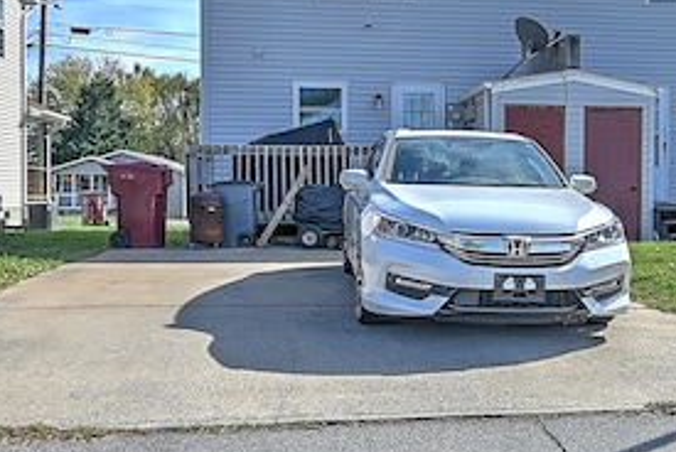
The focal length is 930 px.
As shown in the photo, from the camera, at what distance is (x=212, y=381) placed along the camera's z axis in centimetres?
547

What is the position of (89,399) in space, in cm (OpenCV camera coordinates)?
(-129, 91, 516)

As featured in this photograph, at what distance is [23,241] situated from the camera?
15.6 metres

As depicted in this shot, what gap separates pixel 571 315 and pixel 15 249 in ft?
32.0

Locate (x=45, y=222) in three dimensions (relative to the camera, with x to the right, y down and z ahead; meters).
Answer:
(-8.20, -0.13, 27.76)

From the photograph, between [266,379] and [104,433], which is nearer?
[104,433]

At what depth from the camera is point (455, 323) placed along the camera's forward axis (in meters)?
6.89

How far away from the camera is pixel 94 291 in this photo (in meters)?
9.14

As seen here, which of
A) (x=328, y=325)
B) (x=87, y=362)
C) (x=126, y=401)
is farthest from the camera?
(x=328, y=325)

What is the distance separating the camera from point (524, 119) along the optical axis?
49.4 feet

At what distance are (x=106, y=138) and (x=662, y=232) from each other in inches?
1686

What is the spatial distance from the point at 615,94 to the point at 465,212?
31.2ft

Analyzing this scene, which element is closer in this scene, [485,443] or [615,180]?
[485,443]

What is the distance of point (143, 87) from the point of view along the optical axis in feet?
206

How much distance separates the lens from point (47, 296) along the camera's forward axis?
8.90 metres

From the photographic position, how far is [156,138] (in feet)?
203

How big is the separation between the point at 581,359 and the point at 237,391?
2.19 m

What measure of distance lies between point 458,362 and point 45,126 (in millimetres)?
26899

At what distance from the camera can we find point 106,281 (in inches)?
389

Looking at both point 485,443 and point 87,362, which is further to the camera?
point 87,362

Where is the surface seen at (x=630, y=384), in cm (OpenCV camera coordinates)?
(169, 92, 520)

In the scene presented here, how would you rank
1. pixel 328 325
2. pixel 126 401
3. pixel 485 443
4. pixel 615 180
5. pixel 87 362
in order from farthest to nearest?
pixel 615 180 > pixel 328 325 > pixel 87 362 > pixel 126 401 > pixel 485 443

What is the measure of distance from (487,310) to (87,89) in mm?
51093
